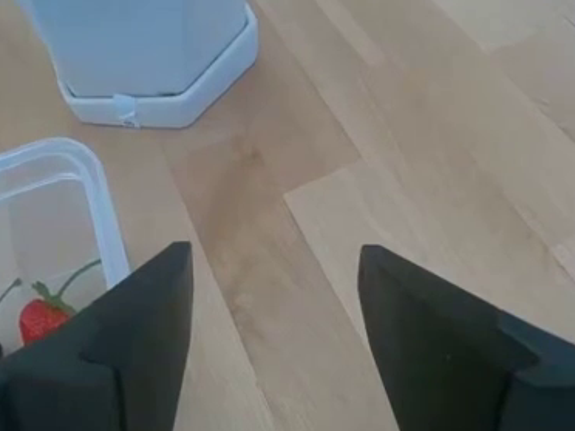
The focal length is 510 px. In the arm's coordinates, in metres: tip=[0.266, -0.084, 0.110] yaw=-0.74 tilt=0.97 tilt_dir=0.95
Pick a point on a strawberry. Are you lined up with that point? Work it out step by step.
Strawberry: pixel (45, 309)
Where the gripper would land if it went straight down: (304, 404)
Offset right in the image ≈ -0.111 m
Offset up in the image ≈ 0.040 m
Image right, in the arm's axes = (cos(yaw), sin(yaw)) = (cos(-0.74), sin(-0.74)) = (0.738, -0.674)
Image up, in the arm's axes = (-sin(yaw), cos(yaw)) = (0.674, 0.738)
Move = offset right · image right + offset up · image up = -0.111 · (0.738, -0.674) + 0.040 · (0.674, 0.738) = (-0.055, 0.104) m
New position = tip + move = (0.266, -0.084) + (-0.055, 0.104) = (0.211, 0.020) m
Distance to move = √((-0.055)² + 0.104²) = 0.118 m
Lined up (within 0.02 m)? 0.118 ≥ 0.02, so no
